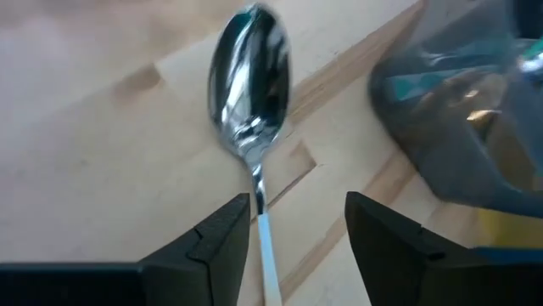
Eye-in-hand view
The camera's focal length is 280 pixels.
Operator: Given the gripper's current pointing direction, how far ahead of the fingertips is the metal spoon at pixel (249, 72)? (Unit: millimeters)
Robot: 25
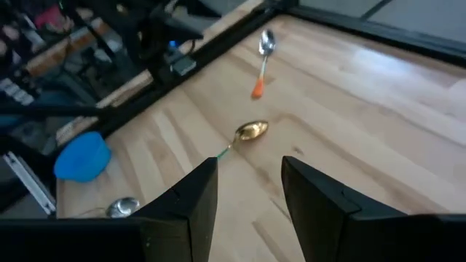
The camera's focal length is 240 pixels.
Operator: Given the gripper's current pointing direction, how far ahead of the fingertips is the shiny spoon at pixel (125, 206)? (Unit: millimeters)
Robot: 257
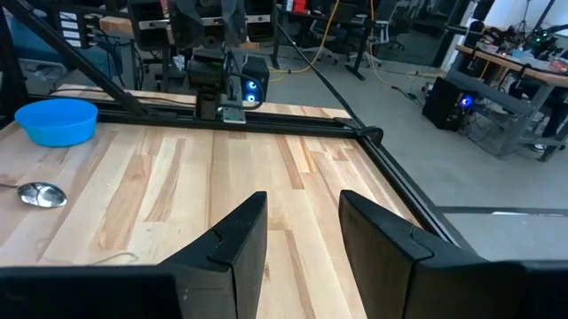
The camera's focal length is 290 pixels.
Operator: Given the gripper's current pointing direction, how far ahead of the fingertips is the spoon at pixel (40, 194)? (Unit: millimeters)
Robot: 256
